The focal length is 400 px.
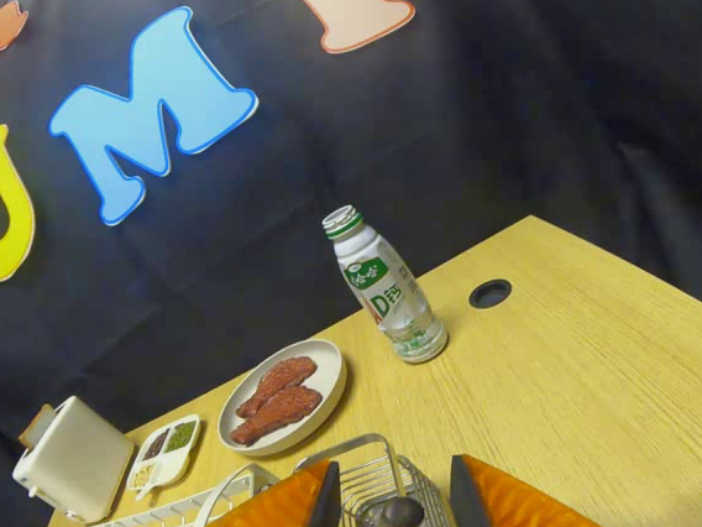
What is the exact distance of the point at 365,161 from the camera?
0.578 metres

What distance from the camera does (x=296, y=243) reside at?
0.613 metres

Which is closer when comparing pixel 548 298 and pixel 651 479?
pixel 651 479

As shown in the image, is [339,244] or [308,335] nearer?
[339,244]

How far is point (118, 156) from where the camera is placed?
561 mm

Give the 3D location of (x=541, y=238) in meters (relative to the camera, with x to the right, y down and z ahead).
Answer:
(0.251, -0.044, 0.496)

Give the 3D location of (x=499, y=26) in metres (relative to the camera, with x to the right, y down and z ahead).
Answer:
(0.213, -0.432, 0.497)

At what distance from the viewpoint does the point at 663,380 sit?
0.208 metres

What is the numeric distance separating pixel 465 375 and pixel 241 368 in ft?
1.494

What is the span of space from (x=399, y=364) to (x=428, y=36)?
0.530m

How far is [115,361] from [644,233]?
3.245ft

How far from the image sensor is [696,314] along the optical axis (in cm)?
23.4

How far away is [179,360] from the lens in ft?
2.181

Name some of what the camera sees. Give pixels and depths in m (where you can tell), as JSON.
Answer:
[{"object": "plastic bottle", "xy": [387, 286], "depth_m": 0.359}, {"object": "white boxy appliance", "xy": [73, 458], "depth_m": 0.438}, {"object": "small compartment tray", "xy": [164, 452], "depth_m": 0.492}, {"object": "pale plate", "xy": [321, 406], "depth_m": 0.375}, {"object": "spoon", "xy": [394, 526]}, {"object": "wooden table", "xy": [655, 437], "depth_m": 0.175}]

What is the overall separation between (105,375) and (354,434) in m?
0.587

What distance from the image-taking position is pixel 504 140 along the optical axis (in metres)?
0.568

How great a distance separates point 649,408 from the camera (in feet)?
0.644

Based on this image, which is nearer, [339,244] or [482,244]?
[339,244]
